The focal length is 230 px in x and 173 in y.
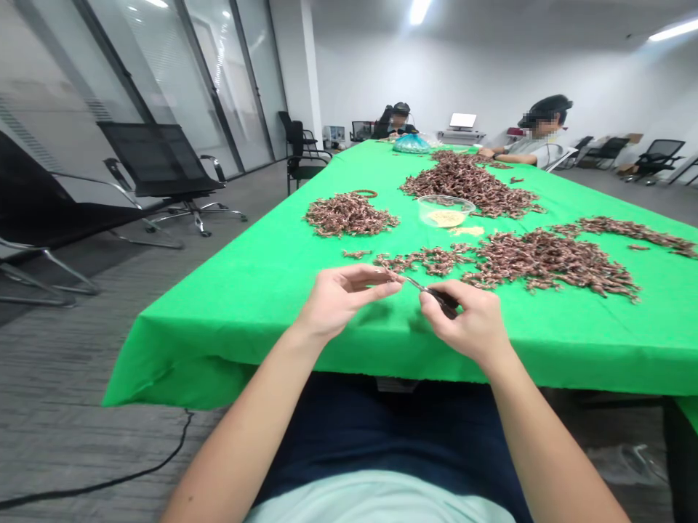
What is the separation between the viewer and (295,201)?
0.654 m

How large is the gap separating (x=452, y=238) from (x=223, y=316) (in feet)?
1.500

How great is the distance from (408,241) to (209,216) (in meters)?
2.163

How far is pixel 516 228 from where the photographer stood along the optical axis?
539 mm

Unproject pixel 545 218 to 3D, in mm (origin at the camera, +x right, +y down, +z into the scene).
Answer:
(560, -162, 593)

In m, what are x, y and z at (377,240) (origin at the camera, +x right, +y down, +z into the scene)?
(0.061, -0.059, 0.481)

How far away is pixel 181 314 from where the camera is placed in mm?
311

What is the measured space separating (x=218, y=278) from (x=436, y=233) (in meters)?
0.440

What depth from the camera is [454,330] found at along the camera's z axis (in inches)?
9.01

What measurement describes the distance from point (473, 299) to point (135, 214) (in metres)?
2.615

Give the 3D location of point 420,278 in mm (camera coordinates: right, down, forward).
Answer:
(121, 39, 375)

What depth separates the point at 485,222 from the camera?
575 millimetres

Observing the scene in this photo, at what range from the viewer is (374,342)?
30.0cm

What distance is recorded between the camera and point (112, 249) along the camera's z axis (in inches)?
66.18

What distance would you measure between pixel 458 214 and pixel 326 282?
45.8 cm

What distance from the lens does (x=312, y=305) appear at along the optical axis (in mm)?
256

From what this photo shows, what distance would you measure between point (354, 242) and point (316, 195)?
330mm

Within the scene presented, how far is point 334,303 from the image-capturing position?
24.6 centimetres
